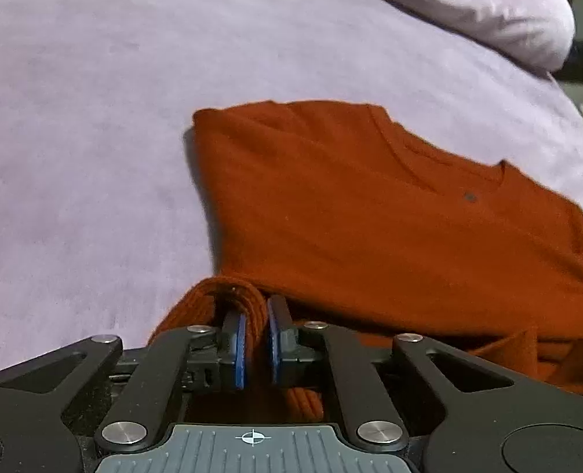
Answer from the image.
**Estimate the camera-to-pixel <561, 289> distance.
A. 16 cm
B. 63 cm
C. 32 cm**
C

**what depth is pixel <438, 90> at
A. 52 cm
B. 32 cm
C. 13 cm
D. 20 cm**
A

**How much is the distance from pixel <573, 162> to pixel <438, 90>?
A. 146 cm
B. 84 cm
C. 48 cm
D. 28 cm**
D

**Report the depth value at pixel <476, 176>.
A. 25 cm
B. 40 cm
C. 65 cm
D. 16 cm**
B

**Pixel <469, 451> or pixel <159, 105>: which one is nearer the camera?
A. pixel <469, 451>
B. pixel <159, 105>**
A

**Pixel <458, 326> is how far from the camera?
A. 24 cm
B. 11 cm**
A

